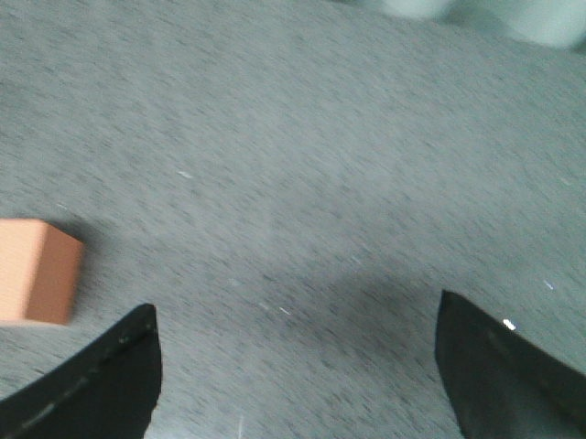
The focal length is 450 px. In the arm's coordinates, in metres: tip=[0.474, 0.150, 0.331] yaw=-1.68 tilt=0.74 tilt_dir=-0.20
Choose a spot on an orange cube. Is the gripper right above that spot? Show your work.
Orange cube: pixel (39, 256)
Where the gripper would land: (277, 367)
Error right in the image ≈ -0.143 m
Error up in the image ≈ 0.062 m
Image right, in the arm's axes = (cos(yaw), sin(yaw)) = (cos(-1.68), sin(-1.68)) = (-0.109, -0.994)
Image up, in the arm's axes = (-sin(yaw), cos(yaw)) = (0.994, -0.109)
Move = error right × image right + error up × image up = -0.143 × (-0.109, -0.994) + 0.062 × (0.994, -0.109) = (0.077, 0.135) m
Target = tip + move = (0.474, 0.150) + (0.077, 0.135) = (0.551, 0.285) m
Distance to move = √(0.077² + 0.135²) = 0.155 m
Lined up (within 0.02 m)? 0.155 ≥ 0.02, so no
